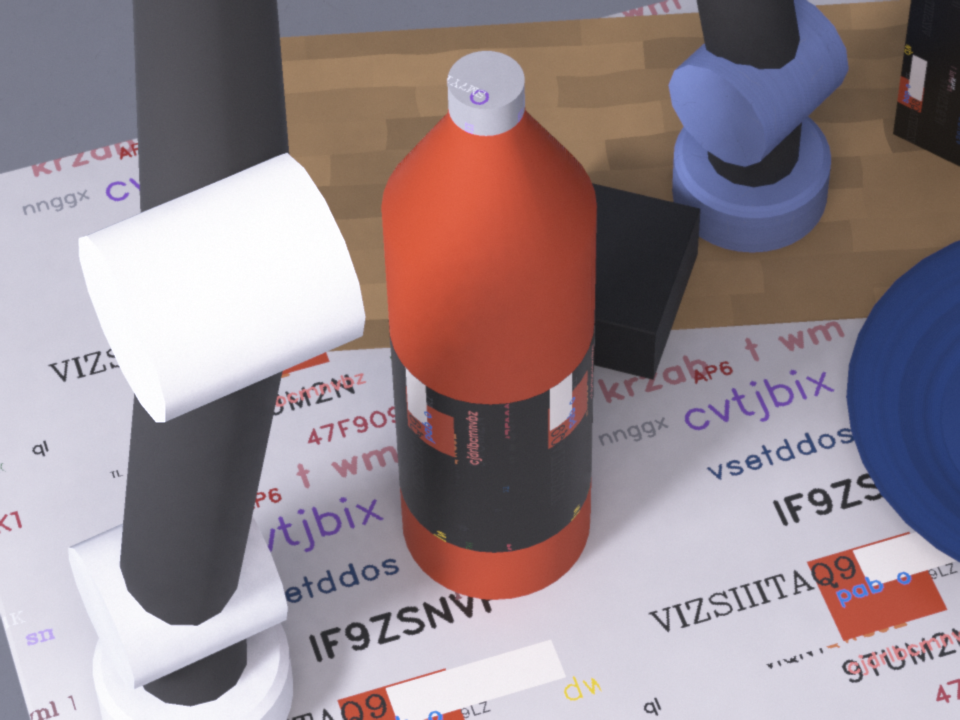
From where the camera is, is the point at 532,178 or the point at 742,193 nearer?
the point at 532,178

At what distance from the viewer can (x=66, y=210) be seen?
63.86 inches

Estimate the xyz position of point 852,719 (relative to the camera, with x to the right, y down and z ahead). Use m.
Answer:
(0.166, 0.160, 1.442)

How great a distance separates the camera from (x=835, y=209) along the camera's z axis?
63.47 inches

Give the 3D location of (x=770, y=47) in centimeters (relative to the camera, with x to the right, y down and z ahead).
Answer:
(13.5, -14.6, 150.6)

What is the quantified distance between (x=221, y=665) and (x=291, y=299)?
1.304 feet

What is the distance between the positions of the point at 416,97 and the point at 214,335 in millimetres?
649

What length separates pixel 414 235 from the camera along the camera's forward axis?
4.259 ft

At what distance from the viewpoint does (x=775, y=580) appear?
148.6cm

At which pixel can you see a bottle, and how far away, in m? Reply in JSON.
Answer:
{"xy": [492, 340], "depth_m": 1.321}

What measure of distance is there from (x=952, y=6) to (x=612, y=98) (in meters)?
0.20

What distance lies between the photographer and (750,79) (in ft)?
4.95

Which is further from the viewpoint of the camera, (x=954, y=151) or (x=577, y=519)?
(x=954, y=151)

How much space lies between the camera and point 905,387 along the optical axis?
5.031 ft

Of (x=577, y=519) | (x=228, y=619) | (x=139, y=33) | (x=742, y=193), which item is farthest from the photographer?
(x=742, y=193)

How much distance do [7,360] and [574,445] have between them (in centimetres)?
31.4

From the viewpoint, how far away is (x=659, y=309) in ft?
5.02

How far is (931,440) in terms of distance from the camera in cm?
152.1
